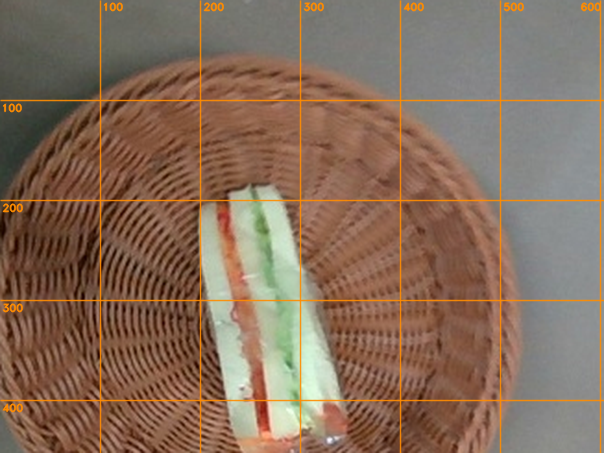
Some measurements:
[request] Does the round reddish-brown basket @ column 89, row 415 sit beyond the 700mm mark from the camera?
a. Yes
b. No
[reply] b
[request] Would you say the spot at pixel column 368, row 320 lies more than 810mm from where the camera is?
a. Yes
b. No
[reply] b
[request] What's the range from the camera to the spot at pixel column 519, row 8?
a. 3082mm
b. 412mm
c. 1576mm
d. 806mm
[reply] b
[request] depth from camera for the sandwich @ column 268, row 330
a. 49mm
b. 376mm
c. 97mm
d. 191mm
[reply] b
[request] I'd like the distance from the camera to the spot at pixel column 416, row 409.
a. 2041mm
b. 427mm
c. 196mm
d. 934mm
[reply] b
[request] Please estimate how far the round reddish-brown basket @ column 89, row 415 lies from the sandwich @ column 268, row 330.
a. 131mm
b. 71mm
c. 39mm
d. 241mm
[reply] a
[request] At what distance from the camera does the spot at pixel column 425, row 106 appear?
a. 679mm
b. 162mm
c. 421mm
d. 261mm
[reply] c
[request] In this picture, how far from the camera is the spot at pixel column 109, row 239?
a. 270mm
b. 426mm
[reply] b
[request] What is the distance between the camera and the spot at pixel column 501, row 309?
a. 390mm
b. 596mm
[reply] a
